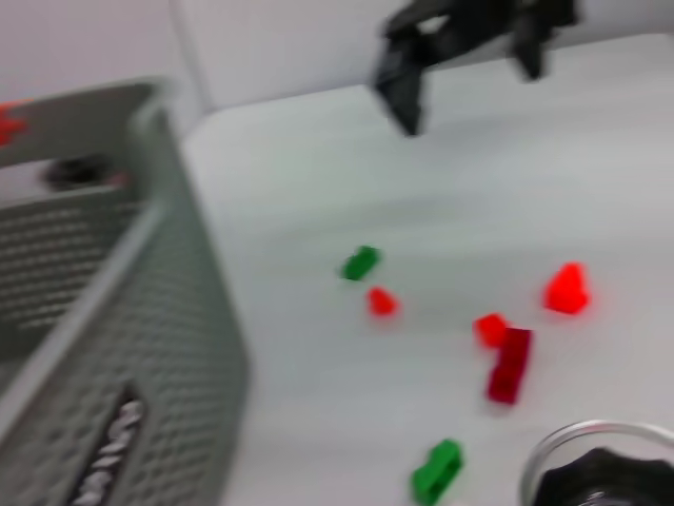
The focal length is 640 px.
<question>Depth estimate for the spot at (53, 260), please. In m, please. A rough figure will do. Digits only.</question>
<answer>0.44</answer>
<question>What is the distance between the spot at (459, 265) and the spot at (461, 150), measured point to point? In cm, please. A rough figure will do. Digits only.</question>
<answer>19</answer>
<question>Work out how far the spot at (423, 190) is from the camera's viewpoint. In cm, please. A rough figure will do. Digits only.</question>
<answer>57</answer>
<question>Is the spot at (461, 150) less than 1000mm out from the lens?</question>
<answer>yep</answer>
